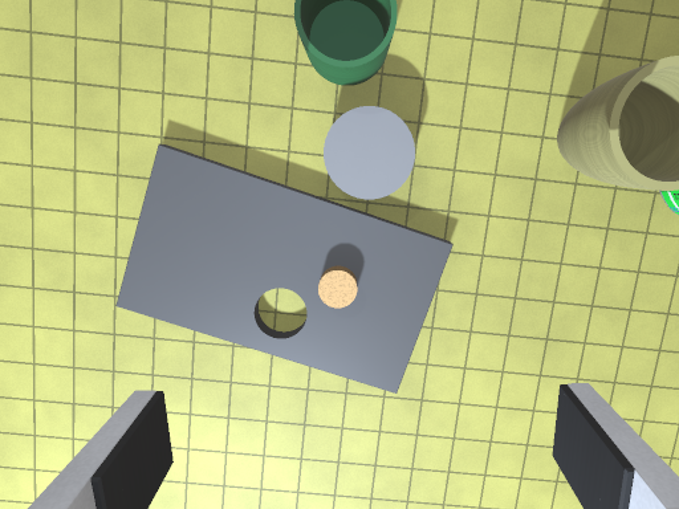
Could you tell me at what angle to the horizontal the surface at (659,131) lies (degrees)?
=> 82
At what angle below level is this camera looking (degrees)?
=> 80
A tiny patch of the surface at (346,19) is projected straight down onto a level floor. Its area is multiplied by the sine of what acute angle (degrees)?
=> 90
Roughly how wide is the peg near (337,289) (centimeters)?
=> 1.9
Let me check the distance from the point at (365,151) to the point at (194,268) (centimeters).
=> 10.2
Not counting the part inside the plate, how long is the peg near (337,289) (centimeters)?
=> 1.0
